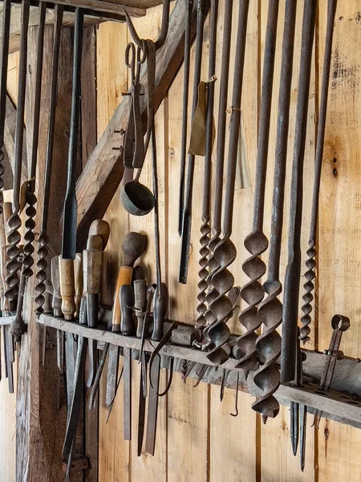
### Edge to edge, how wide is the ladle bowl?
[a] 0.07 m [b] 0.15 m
[a]

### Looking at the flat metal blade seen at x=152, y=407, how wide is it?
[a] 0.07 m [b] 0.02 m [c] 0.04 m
[b]

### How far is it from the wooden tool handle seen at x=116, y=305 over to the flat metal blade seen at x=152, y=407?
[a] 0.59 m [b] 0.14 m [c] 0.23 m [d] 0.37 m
[c]

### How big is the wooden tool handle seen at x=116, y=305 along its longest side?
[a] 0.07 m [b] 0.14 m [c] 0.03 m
[b]

